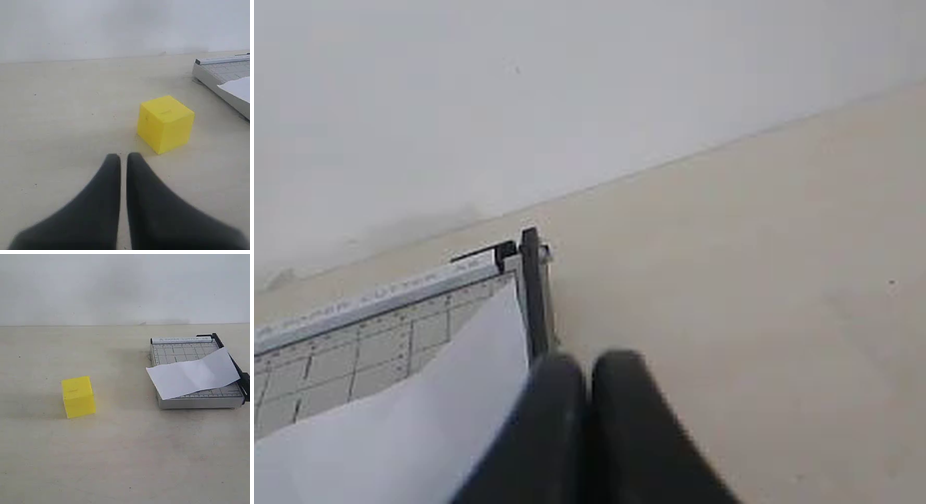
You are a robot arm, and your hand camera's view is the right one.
Prompt: Need the vertical delta between the gripper's pointing axis and the paper at column 312, row 490 in gripper coordinates. Give it in inches.
Response: A correction of 8.2 inches down.

Prompt: Need the left-right offset of the paper at column 312, row 490 wrt the fingertips. Give it in inches.
Response: Around 4.6 inches left.

Prompt: Would moving the gripper 20 inches in its pointing direction leave it still before the paper at column 312, row 490?
Response: No.

